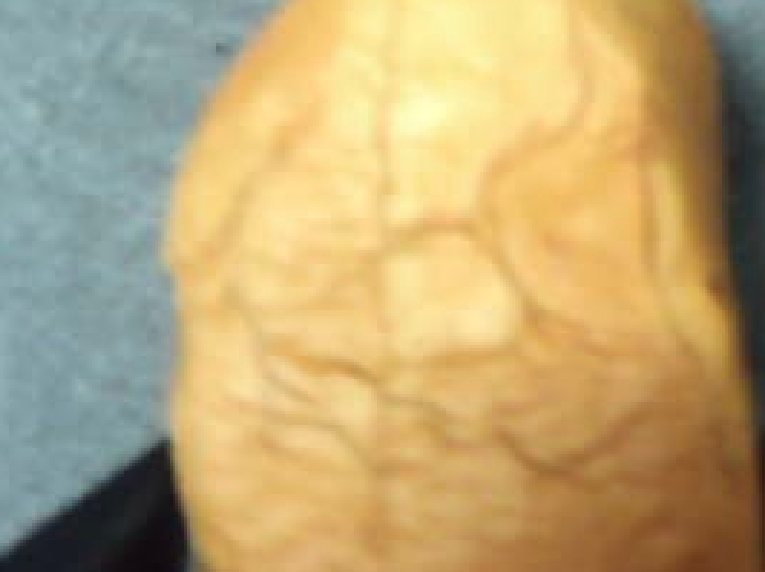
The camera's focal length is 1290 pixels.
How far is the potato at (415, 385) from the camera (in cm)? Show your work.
Actual size ≈ 4.4 cm
Edges: (171, 411), (743, 351)
Size in the image = √((743 − 171)² + (411 − 351)²) = 575 px
Depth = focal length × actual size ÷ size in the image = 1290 × 4.4 ÷ 575 = 9.9 cm
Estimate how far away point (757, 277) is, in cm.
14.4
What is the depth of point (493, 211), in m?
0.10
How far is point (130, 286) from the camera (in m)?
0.15
